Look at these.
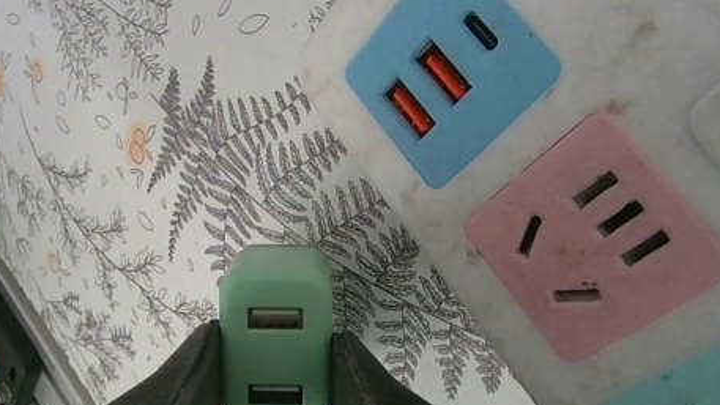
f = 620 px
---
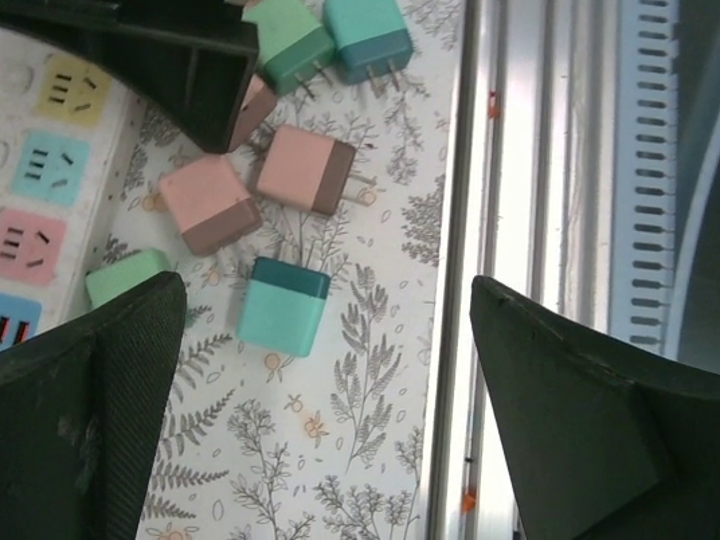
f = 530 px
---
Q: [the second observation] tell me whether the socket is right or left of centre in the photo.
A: left
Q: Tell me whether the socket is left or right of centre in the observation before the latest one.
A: right
